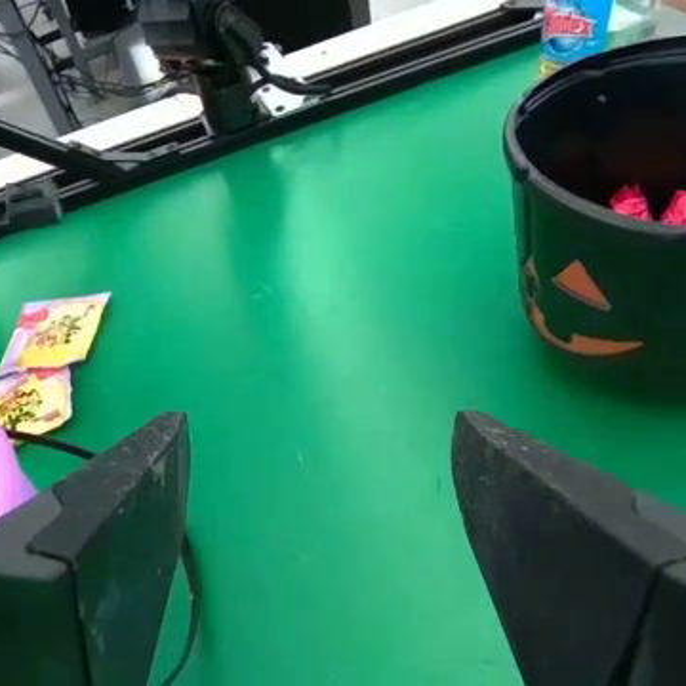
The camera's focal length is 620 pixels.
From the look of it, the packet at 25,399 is 45 cm from the camera.
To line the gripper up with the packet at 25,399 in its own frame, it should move 18 cm left and 14 cm down.
